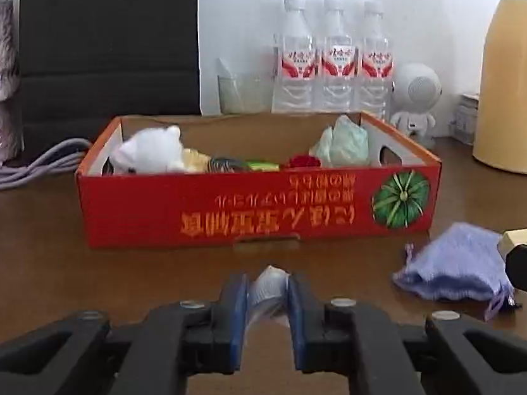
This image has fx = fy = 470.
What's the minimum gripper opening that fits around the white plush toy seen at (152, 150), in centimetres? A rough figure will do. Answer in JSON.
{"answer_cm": 4}
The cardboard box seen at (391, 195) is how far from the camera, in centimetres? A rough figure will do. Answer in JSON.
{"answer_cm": 42}
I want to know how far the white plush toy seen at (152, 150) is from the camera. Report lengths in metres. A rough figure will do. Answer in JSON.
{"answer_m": 0.38}
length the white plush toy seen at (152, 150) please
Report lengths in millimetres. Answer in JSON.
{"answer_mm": 58}
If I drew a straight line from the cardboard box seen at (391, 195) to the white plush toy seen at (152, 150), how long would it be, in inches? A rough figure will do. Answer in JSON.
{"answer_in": 8}
